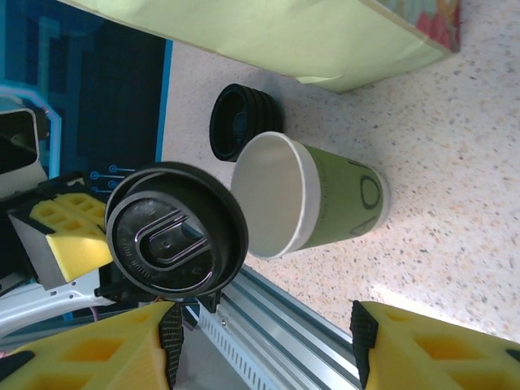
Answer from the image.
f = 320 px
Would a hand coming straight in from the left edge of the frame pass the black lid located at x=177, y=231's horizontal position before reaching the cup's?
Yes.
Which half of the photo should I crop off to keep the black lid, right or left?
Right.
